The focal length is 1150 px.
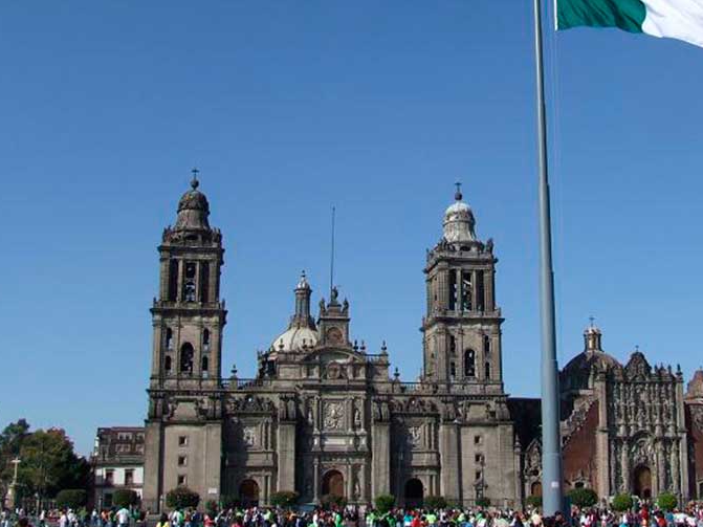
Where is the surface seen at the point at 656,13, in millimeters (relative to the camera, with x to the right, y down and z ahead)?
(4287, -3518, 15808)

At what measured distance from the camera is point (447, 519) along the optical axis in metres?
54.8

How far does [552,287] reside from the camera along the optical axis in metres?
15.0

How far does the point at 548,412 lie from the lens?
14703 millimetres

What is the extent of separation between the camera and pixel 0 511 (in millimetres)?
79416

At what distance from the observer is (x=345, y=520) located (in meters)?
29.2

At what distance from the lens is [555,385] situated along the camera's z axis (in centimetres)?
1496

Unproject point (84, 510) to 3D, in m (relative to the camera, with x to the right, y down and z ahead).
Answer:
(-14.21, 13.15, 63.28)

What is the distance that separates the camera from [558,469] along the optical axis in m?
15.3

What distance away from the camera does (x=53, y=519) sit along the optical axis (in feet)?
267

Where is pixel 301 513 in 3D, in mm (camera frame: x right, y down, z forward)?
(-3341, 16886, 79333)

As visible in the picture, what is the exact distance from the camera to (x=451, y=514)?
5665cm
